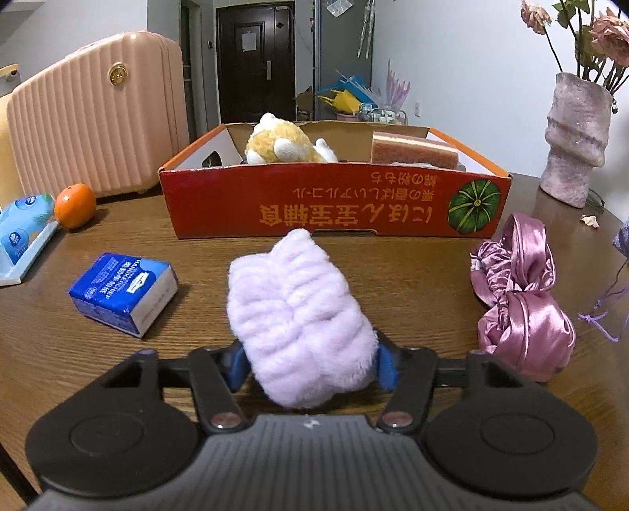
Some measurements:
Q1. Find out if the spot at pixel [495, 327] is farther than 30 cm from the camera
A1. No

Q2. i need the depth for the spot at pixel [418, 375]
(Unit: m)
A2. 0.082 m

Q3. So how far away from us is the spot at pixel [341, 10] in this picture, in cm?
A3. 195.7 cm

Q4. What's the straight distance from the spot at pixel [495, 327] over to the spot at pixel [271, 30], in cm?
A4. 471.3 cm

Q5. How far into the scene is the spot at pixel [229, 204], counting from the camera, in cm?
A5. 24.0 cm

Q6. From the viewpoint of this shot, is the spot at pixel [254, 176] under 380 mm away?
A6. Yes

